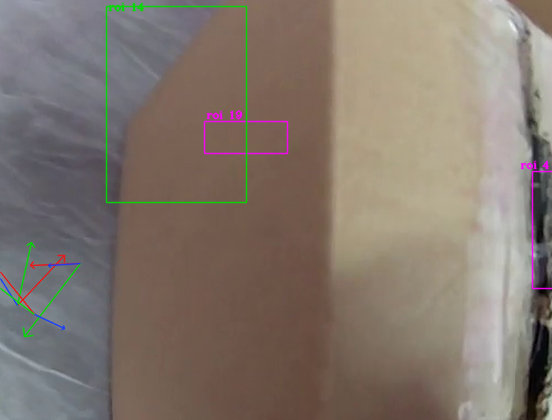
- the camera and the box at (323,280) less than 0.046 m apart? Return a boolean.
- false
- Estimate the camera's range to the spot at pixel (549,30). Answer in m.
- It's about 0.227 m away.
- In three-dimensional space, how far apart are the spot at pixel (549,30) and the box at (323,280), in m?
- approx 0.245 m
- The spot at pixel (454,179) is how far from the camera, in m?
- Approximately 0.095 m.
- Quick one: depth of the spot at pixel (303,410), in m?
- Its depth is about 0.078 m.
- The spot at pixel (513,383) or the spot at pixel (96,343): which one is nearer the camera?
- Looks like the spot at pixel (513,383).
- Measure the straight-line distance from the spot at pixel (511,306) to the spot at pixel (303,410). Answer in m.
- Best guess: 0.056 m.
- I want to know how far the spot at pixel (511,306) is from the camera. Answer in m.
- I'd say 0.099 m.
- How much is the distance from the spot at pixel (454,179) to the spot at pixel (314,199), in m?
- About 0.033 m, straight-line.
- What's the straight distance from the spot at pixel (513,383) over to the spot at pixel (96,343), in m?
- Straight line: 0.176 m.
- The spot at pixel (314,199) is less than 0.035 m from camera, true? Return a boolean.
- false
